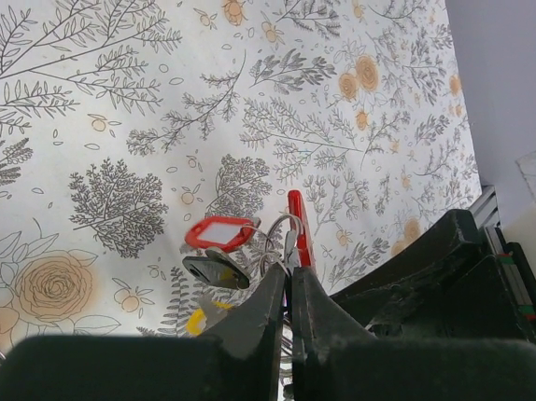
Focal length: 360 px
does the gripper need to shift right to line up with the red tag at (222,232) no
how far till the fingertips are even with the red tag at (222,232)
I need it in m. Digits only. 0.074
